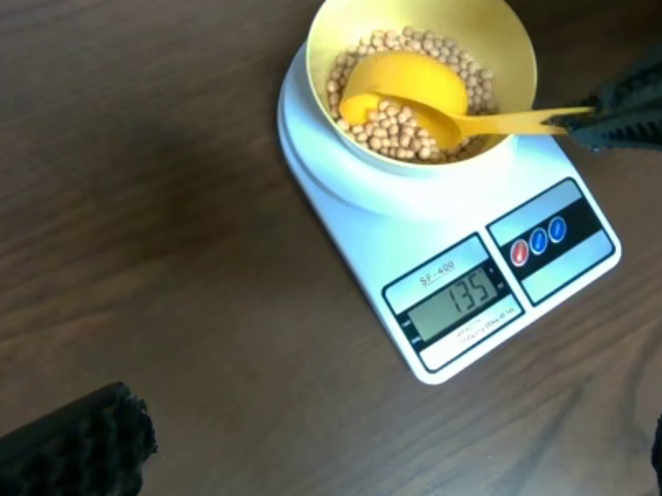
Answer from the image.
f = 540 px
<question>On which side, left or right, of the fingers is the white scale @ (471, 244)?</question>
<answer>right</answer>
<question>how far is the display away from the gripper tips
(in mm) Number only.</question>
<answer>216</answer>
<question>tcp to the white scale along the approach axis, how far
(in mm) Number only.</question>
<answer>208</answer>
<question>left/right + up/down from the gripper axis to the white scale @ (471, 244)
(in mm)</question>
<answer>right: 37; down: 71</answer>
